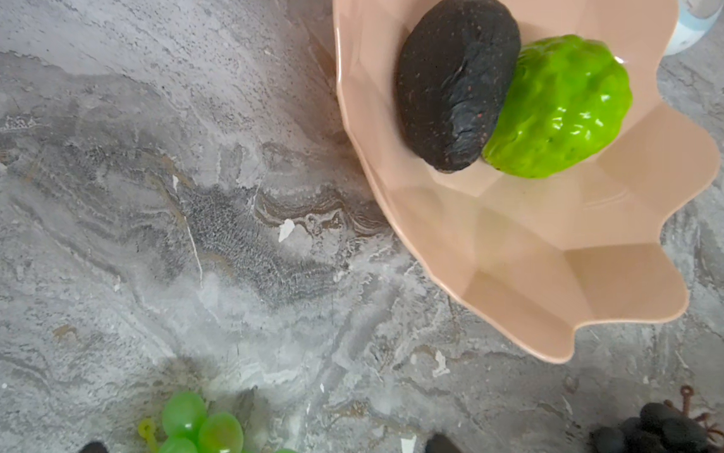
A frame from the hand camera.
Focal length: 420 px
Q1. I need to know which is nearer the camera, the spot at pixel (376, 105) or the spot at pixel (53, 302).
A1. The spot at pixel (53, 302).

Q2. Say the depth of the spot at pixel (556, 262). (Unit: centimetres)
A2. 28.2 cm.

Q3. What is the depth value of the spot at pixel (484, 157) (centimetres)?
A3. 29.0 cm.

Q4. Of the spot at pixel (625, 83) and the spot at pixel (42, 80), which one is farther from the camera?
A4. The spot at pixel (625, 83).

Q5. Compute the depth of the spot at pixel (148, 393) in camera coordinates. (Unit: centimetres)
A5. 17.8 cm.

